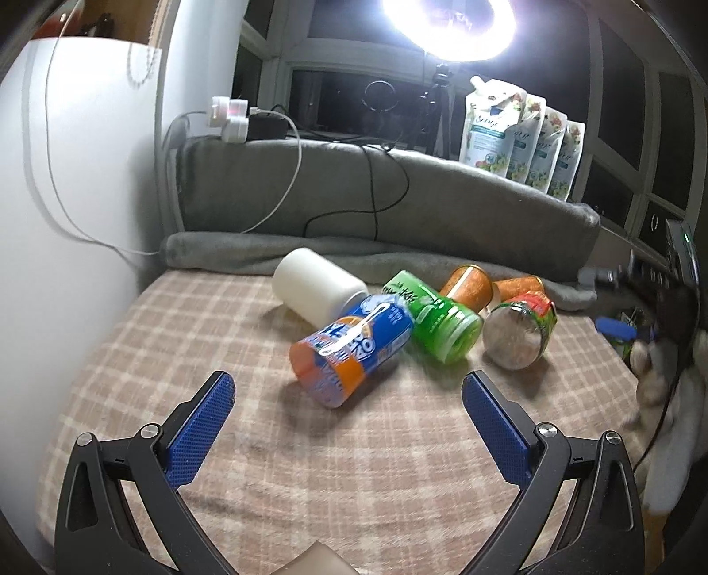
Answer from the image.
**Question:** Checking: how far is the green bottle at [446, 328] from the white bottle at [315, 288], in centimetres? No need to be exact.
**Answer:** 14

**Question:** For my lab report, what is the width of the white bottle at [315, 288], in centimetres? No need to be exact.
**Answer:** 7

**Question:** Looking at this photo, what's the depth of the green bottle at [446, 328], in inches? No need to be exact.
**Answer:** 10

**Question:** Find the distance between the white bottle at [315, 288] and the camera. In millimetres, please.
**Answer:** 279

